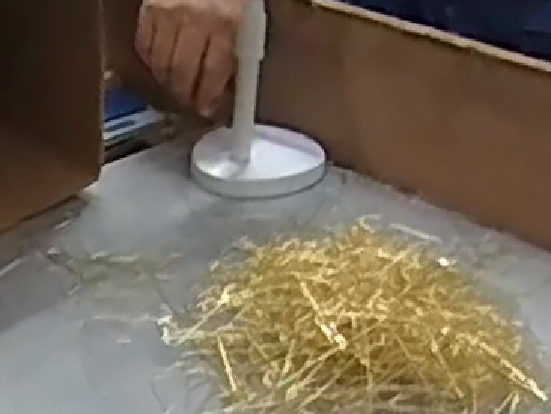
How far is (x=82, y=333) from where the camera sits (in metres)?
0.673

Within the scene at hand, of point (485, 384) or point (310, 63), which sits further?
point (310, 63)

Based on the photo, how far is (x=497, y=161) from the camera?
35.88 inches

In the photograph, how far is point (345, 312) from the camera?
25.29 inches

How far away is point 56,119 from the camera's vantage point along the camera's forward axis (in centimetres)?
81.9

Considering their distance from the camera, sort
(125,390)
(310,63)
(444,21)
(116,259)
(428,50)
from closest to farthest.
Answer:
1. (125,390)
2. (116,259)
3. (428,50)
4. (310,63)
5. (444,21)

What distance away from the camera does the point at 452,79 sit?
88.3 cm

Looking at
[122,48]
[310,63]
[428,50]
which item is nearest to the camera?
[428,50]

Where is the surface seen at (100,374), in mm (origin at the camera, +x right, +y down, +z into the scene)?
(-110, 105, 632)

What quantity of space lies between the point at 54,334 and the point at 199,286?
10.7 centimetres

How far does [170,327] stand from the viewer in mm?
676

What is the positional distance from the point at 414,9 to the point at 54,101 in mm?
729

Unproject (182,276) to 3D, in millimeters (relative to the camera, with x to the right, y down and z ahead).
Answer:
(-67, 50, 732)

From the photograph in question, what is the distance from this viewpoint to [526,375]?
2.111 ft

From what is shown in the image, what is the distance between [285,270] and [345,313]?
0.199 feet

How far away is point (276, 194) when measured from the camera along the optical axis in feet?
2.897

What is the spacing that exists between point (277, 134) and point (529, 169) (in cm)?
22.9

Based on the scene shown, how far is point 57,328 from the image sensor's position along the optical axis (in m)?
0.675

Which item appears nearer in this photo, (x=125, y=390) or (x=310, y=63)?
(x=125, y=390)

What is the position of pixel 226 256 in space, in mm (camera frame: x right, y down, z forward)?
(-36, 36, 742)

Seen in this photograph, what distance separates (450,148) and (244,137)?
189 millimetres

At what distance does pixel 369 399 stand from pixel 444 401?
0.143 feet
